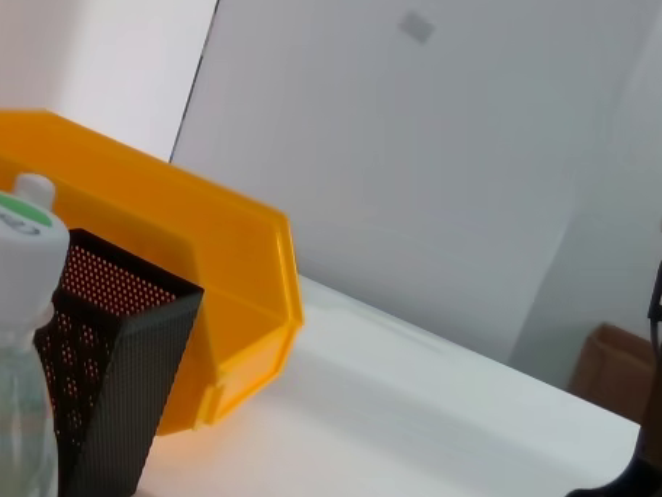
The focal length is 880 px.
How much is the distance from point [539, 368] to point [95, 317]? Report lengths in centimeters.
Answer:
269.5
Out of point [10, 268] and point [389, 188], which is closer in?
Answer:
point [10, 268]
Range to point [459, 154]? Report lengths in centimeters.
Answer:
86.6
Judging by depth only, is point [153, 362] nearer to the viewer than point [520, 461]? Yes or no?
Answer:
yes
What's the range from the camera to point [95, 317]? Report lengths in centimeters.
Answer:
32.6
Could you estimate how far point [539, 368] is from the camera? Report lengths in centimeters.
Answer:
288.6
